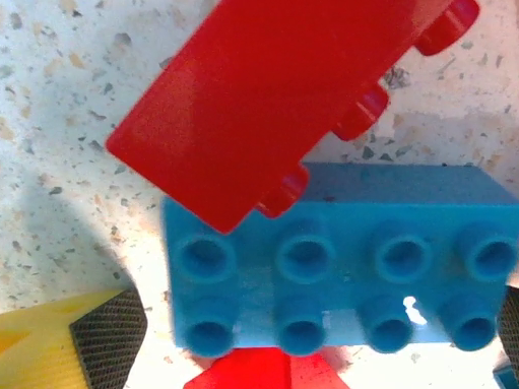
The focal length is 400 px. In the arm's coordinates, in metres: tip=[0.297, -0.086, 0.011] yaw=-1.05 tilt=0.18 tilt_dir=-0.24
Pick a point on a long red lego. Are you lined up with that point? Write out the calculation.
Long red lego: pixel (305, 52)
Going straight down, the gripper lands at: (319, 307)
Offset right in the image ≈ -0.005 m
Offset up in the image ≈ 0.061 m
Image right, in the arm's axes = (cos(yaw), sin(yaw)) = (cos(-1.05), sin(-1.05)) = (0.498, -0.867)
Image up, in the arm's axes = (-sin(yaw), cos(yaw)) = (0.867, 0.498)
Move = offset right × image right + offset up × image up = -0.005 × (0.498, -0.867) + 0.061 × (0.867, 0.498) = (0.050, 0.035) m
New position = tip + move = (0.297, -0.086) + (0.050, 0.035) = (0.347, -0.051) m
Length of the move = √(0.050² + 0.035²) = 0.061 m
Lined up (within 0.02 m)? 0.061 ≥ 0.02, so no
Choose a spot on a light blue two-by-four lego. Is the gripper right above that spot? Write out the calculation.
Light blue two-by-four lego: pixel (344, 255)
Going straight down, the gripper lands at: (319, 307)
Offset right in the image ≈ 0.003 m
Offset up in the image ≈ 0.025 m
Image right, in the arm's axes = (cos(yaw), sin(yaw)) = (cos(-1.05), sin(-1.05)) = (0.498, -0.867)
Image up, in the arm's axes = (-sin(yaw), cos(yaw)) = (0.867, 0.498)
Move = offset right × image right + offset up × image up = 0.003 × (0.498, -0.867) + 0.025 × (0.867, 0.498) = (0.023, 0.010) m
New position = tip + move = (0.297, -0.086) + (0.023, 0.010) = (0.320, -0.076) m
Length of the move = √(0.023² + 0.010²) = 0.025 m
Lined up (within 0.02 m)? 0.025 ≥ 0.02, so no
